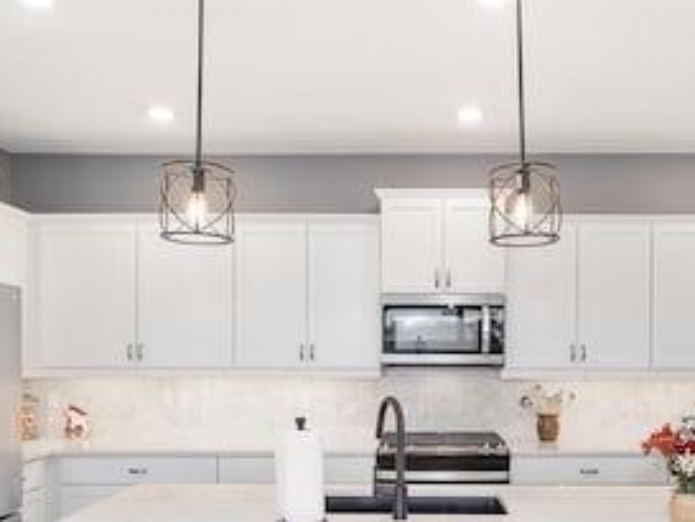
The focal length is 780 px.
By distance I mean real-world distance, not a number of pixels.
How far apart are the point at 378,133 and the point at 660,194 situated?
1.87 m

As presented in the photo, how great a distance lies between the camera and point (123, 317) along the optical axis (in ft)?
16.3

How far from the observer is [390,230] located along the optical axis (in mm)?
4754

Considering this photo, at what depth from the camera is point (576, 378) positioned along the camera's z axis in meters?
4.63

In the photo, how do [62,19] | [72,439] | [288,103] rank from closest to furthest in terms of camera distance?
1. [62,19]
2. [288,103]
3. [72,439]

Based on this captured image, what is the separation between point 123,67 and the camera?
384cm

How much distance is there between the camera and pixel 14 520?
12.0 ft

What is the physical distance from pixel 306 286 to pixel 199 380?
100cm

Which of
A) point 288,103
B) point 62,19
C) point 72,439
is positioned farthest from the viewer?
point 72,439

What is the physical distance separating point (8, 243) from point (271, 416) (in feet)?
6.03

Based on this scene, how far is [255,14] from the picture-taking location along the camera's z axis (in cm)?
322

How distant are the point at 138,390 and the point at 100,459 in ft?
2.24

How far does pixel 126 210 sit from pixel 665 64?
134 inches

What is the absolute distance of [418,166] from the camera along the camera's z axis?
5.15 metres

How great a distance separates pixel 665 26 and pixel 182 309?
123 inches

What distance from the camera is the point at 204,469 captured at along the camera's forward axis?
4537mm

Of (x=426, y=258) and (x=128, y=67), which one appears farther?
(x=426, y=258)

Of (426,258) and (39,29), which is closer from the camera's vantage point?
(39,29)

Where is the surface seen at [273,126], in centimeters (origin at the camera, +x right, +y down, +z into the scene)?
(-40, -73, 464)

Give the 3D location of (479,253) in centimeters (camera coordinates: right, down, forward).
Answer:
(80, -3, 468)

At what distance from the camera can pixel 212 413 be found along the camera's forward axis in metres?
5.13

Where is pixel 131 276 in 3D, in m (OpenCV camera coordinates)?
(-1.31, 0.12, 4.99)

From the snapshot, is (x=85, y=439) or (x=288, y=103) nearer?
(x=288, y=103)
